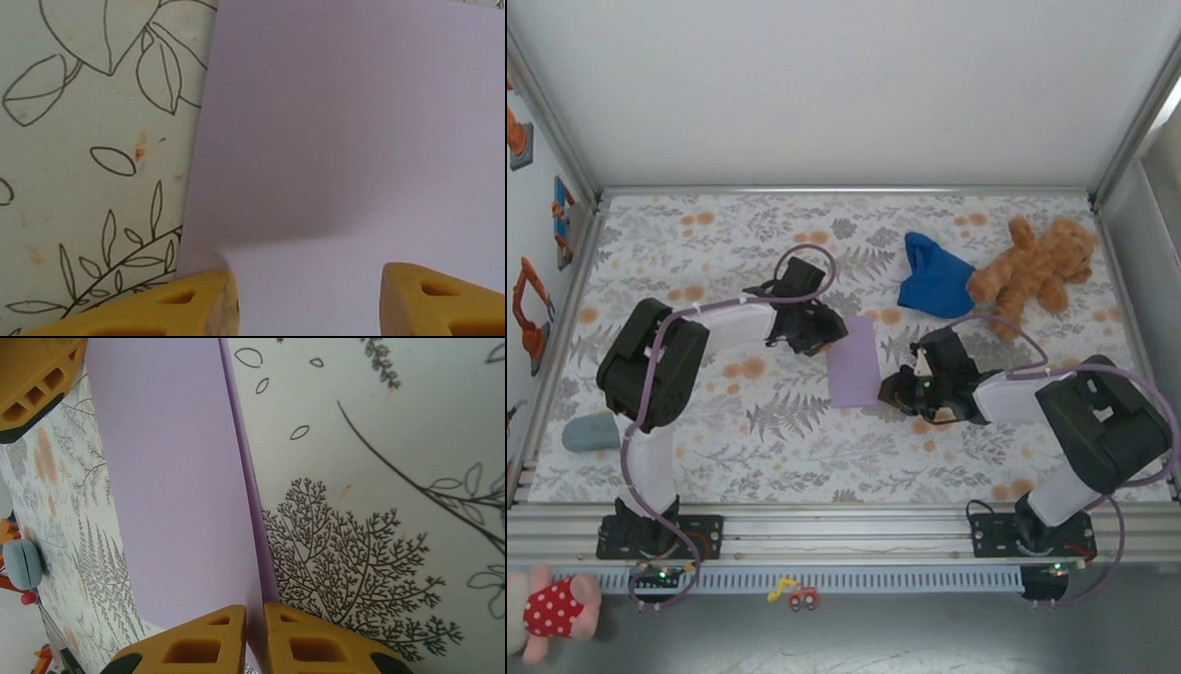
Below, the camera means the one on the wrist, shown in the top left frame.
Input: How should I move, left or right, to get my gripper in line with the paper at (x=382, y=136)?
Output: Right.
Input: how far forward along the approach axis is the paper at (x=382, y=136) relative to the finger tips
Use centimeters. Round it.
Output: 2 centimetres.
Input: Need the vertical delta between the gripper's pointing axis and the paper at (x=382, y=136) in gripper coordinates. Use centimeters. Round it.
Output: 2 centimetres up.
